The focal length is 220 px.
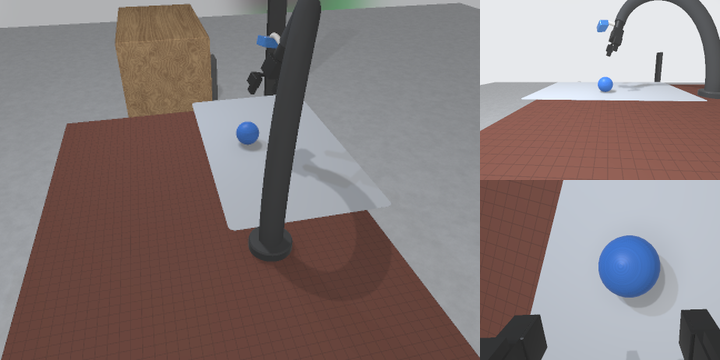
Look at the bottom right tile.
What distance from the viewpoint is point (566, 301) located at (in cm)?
30.7

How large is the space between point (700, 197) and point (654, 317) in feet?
0.486

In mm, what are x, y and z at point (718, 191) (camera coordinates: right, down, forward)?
(130, -87, 239)

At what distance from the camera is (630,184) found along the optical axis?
0.276 metres

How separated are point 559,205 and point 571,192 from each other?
0.023m

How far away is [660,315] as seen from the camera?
0.854 ft

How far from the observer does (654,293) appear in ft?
0.864

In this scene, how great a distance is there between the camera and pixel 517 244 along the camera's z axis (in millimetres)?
335

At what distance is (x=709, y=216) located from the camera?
9.52 inches

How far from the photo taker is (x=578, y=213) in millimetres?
301

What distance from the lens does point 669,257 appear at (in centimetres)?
25.8

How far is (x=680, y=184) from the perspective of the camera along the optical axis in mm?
254

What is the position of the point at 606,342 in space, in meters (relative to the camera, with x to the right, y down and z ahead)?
(0.008, 0.094, 0.285)

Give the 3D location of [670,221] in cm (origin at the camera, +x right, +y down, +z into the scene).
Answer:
(8.2, -5.6, 25.8)
